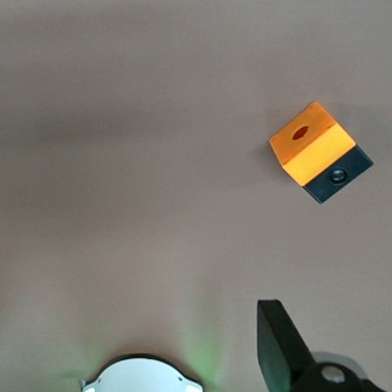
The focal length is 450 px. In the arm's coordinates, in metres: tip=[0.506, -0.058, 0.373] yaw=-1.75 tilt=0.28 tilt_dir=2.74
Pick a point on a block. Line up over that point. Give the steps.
Block: at (317, 151)
Where the gripper would land: (160, 68)
Gap right in the picture ≈ 0.163 m
Gap up in the picture ≈ -0.070 m
Picture right, in the arm's axes = (cos(yaw), sin(yaw)) = (cos(-1.75), sin(-1.75)) = (-0.178, -0.984)
Picture up, in the arm's axes = (-sin(yaw), cos(yaw)) = (0.984, -0.178)
Move = gap right * picture right + gap up * picture up = 0.163 * (-0.178, -0.984) + (-0.070) * (0.984, -0.178) = (-0.098, -0.148) m
Goal = tip + move = (0.506, -0.058) + (-0.098, -0.148) = (0.408, -0.206) m
Distance to move = sqrt((-0.098)^2 + (-0.148)^2) = 0.178 m
Lined up to begin with (within 0.02 m)? 0.178 >= 0.02, so no
